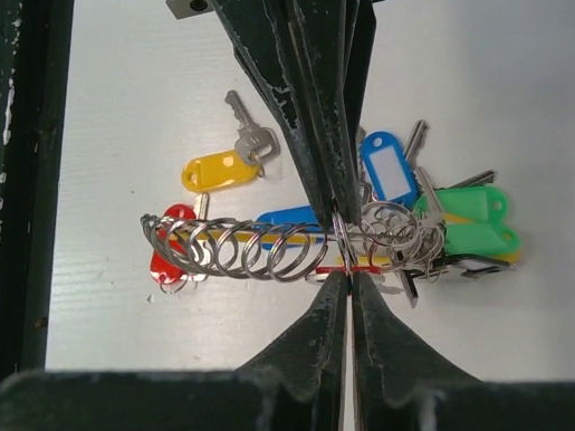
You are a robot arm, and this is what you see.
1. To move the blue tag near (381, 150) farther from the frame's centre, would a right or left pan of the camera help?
left
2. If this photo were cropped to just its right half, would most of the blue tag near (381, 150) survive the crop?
yes
